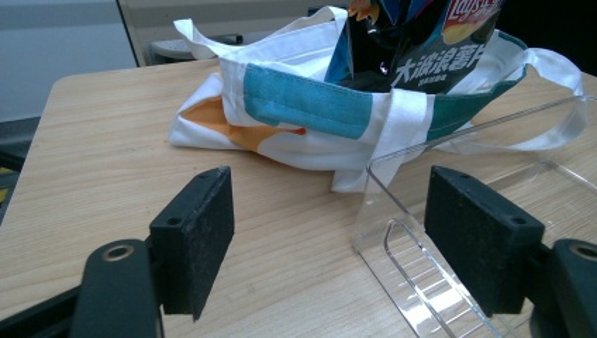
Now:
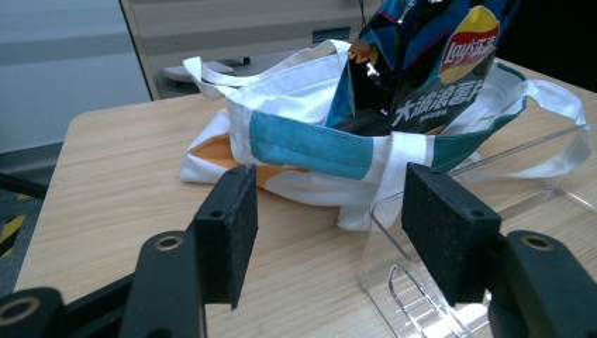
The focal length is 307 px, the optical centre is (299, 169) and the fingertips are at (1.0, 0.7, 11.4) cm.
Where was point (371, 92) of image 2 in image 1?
[370, 52]
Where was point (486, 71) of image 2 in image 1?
[486, 39]
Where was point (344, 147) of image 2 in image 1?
[342, 103]
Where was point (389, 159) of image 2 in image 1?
[388, 116]
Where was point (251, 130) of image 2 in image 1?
[245, 84]
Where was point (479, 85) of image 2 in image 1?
[480, 50]
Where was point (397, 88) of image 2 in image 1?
[399, 44]
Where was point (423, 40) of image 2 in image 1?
out of view
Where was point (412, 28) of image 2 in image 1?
out of view
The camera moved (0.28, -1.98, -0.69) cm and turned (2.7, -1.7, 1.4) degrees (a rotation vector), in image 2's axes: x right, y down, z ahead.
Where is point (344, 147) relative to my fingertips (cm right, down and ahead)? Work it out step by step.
Same point in image 1: (342, 103)
Lens distortion: small
With the camera's turn undone = (342, 103) rotated by (-2.7, 1.7, -1.4) degrees = (349, 117)
Shift in y = 117 - 147 = -30 px
Pixels from centre = 117 - 169 = -52 px
Depth = (focal length * move down - pixels from centre * move ahead) / shift = (307 * (-1.98) - (-52) * (-0.69)) / (-30) = (-607.86 - 35.88) / (-30) = -643.74 / (-30) = 21.5 cm
Right of the camera = (x - centre x) * depth / focal length = (344 - 299) * 21.5 / 307 = 3.2 cm
Down from the camera = (y - centre y) * depth / focal length = (147 - 169) * 21.5 / 307 = -1.5 cm
Offset = (right, down, depth) - fingertips = (3.2, -1.5, 21.5) - (1.0, 0.7, 11.4) = (2.2, -2.2, 10.1) cm
Is that point where the fingertips would close? no
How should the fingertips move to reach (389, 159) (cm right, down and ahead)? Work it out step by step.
Same point in image 1: (388, 116)
Lens distortion: small
With the camera's turn undone = (388, 116) rotated by (-2.7, 1.7, -1.4) degrees = (396, 128)
Shift in y = 128 - 159 = -31 px
Pixels from centre = 128 - 169 = -41 px
Depth = (focal length * move down - pixels from centre * move ahead) / shift = (307 * (-1.98) - (-41) * (-0.69)) / (-31) = (-607.86 - 28.29) / (-31) = -636.15 / (-31) = 20.5 cm
Right of the camera = (x - centre x) * depth / focal length = (389 - 299) * 20.5 / 307 = 6.0 cm
Down from the camera = (y - centre y) * depth / focal length = (159 - 169) * 20.5 / 307 = -0.7 cm
Offset = (right, down, depth) - fingertips = (6.0, -0.7, 20.5) - (1.0, 0.7, 11.4) = (5.0, -1.4, 9.1) cm
Is that point where the fingertips would close? no
